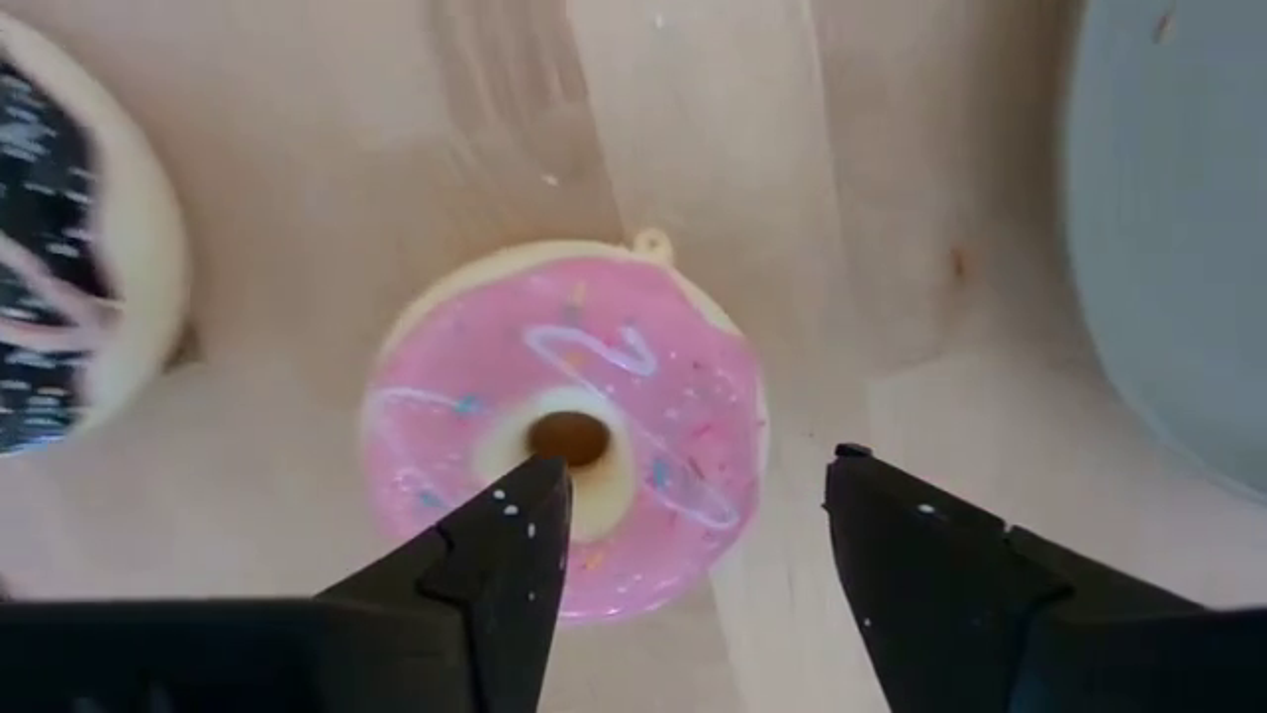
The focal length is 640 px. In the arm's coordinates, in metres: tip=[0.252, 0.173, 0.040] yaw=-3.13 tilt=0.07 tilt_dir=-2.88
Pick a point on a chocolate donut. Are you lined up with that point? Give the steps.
Chocolate donut: pixel (58, 258)
Where the gripper would land: (685, 425)
Offset right in the picture: about -0.108 m
Offset up in the picture: about 0.034 m
Picture right, in the arm's axes = (cos(yaw), sin(yaw)) = (cos(-3.13), sin(-3.13)) = (-1.000, -0.012)
Picture up, in the arm's axes = (-sin(yaw), cos(yaw)) = (0.012, -1.000)
Move = offset right * picture right + offset up * picture up = -0.108 * (-1.000, -0.012) + 0.034 * (0.012, -1.000) = (0.108, -0.033) m
Goal = tip + move = (0.252, 0.173) + (0.108, -0.033) = (0.360, 0.140) m
Length of the move = sqrt(0.108^2 + (-0.033)^2) = 0.113 m
Lined up (within 0.02 m)? 0.113 >= 0.02, so no
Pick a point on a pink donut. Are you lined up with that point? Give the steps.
Pink donut: pixel (565, 428)
Where the gripper would land: (685, 425)
Offset right in the picture: about -0.023 m
Offset up in the picture: about -0.003 m
Picture right, in the arm's axes = (cos(yaw), sin(yaw)) = (cos(-3.13), sin(-3.13)) = (-1.000, -0.012)
Picture up, in the arm's axes = (-sin(yaw), cos(yaw)) = (0.012, -1.000)
Move = offset right * picture right + offset up * picture up = -0.023 * (-1.000, -0.012) + (-0.003) * (0.012, -1.000) = (0.023, 0.003) m
Goal = tip + move = (0.252, 0.173) + (0.023, 0.003) = (0.275, 0.176) m
Length of the move = sqrt(0.023^2 + 0.003^2) = 0.023 m
Lined up (within 0.02 m)? 0.023 >= 0.02, so no
